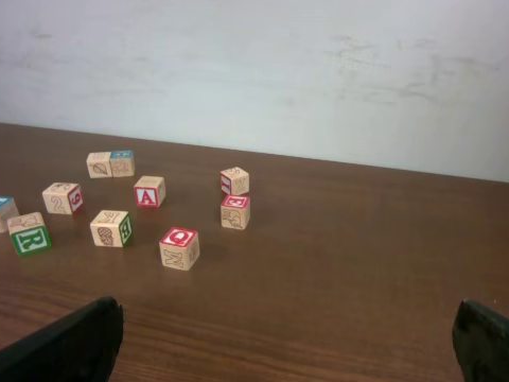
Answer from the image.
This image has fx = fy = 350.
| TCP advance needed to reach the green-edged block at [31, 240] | 0.232 m |
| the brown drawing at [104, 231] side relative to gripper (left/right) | Left |
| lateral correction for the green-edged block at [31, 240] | Left |
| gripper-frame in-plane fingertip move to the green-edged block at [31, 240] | Left 0.272 m / down 0.127 m |
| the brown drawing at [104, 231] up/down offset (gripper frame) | Down 0.125 m |
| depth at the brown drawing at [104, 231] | 0.373 m |
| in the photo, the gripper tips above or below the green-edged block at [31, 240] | Below |
